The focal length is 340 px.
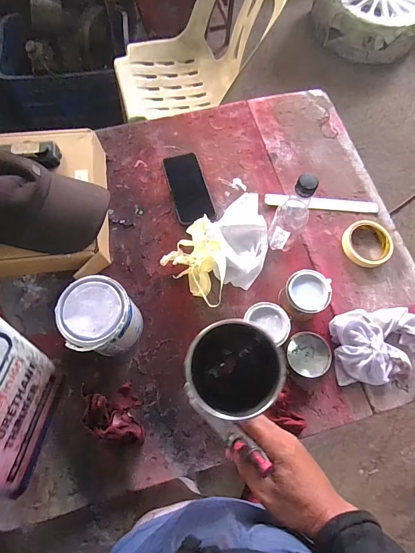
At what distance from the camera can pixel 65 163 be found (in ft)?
2.094

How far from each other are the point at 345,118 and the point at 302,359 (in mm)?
1554

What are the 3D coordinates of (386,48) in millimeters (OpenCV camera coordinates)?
(906, -1155, 1709)

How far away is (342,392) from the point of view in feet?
1.896

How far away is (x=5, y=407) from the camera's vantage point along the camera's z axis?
371 millimetres

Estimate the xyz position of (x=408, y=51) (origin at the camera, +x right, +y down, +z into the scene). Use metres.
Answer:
(1.007, -1.130, 1.691)

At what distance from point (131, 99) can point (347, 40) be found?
4.339 feet

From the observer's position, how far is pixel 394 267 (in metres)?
0.673

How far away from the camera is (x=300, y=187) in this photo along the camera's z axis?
487mm

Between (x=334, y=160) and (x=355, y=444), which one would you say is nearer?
(x=334, y=160)

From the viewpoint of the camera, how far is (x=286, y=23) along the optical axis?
70.13 inches

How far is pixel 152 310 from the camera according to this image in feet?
2.006

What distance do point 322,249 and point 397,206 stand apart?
109.5 centimetres

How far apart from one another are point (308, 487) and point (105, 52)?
4.904 feet

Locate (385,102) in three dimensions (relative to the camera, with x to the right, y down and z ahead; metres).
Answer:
(0.915, -0.897, 1.734)

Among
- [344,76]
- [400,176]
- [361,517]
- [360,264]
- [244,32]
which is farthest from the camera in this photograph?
[344,76]

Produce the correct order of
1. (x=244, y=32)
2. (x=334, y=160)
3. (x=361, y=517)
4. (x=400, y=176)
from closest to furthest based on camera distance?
(x=361, y=517) < (x=334, y=160) < (x=244, y=32) < (x=400, y=176)

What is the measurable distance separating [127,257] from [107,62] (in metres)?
1.028

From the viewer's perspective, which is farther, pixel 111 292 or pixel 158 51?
pixel 158 51

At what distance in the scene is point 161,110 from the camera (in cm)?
112.7

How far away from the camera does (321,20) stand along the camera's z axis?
1.754m

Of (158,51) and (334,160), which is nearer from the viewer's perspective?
(334,160)

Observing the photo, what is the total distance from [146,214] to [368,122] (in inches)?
59.68
